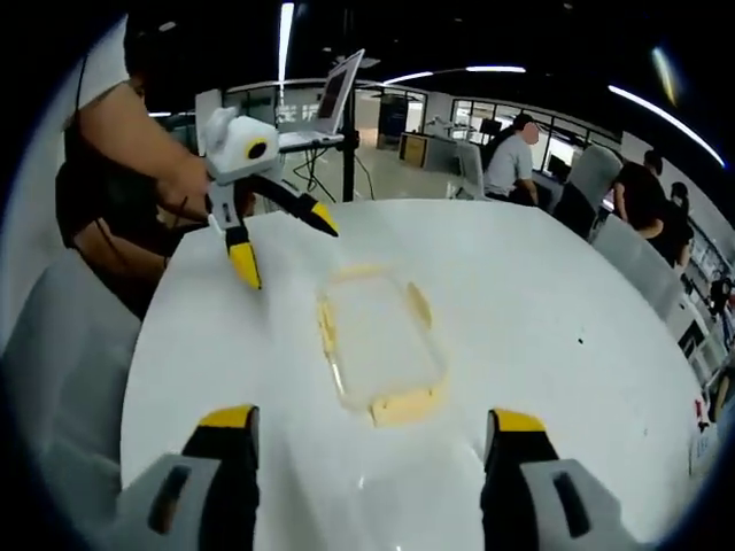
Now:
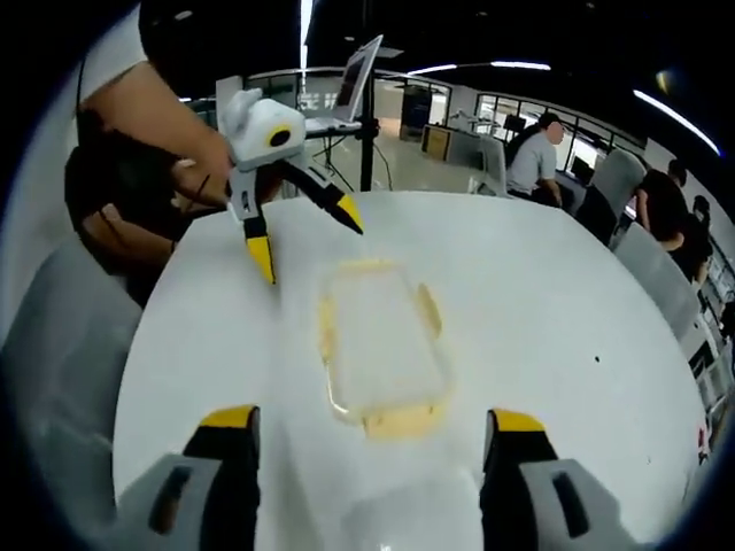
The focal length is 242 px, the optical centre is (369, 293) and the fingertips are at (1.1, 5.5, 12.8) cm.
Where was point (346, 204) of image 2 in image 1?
[321, 211]
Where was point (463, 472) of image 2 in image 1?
[462, 445]
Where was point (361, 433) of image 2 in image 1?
[367, 416]
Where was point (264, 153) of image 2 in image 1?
[243, 165]
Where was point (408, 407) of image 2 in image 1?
[410, 391]
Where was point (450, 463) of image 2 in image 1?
[450, 438]
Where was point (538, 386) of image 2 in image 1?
[527, 370]
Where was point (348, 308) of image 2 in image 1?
[343, 308]
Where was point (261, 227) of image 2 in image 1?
[242, 235]
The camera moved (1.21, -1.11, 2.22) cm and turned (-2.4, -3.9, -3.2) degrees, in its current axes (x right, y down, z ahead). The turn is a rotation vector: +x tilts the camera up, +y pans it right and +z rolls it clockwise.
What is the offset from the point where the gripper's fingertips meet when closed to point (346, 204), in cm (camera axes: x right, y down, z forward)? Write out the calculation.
Match in image 1: (321, 211)
Lens distortion: small
With the camera's turn undone = (321, 211) rotated by (2.4, 3.9, 3.2) degrees = (342, 198)
Shift in y = 198 - 204 = -6 px, too small to triangulate
Depth by eye ~ 26.7 cm
Right of the camera ~ -2.7 cm
Down from the camera ~ -10.4 cm
Offset = (right, down, depth) - fingertips = (-2.7, -10.4, 26.7) - (1.1, 5.5, 12.8) = (-3.8, -15.9, 13.9) cm
Would closing now pinch that exact spot? no
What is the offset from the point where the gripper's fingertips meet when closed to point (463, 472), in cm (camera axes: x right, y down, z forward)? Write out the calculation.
Match in image 1: (462, 445)
Lens distortion: too large to triangulate
Depth by eye ~ 13.9 cm
Right of the camera ~ 7.3 cm
Down from the camera ~ 13.9 cm
Offset = (right, down, depth) - fingertips = (7.3, 13.9, 13.9) - (1.1, 5.5, 12.8) = (6.2, 8.4, 1.1) cm
Would closing now pinch that exact spot? no
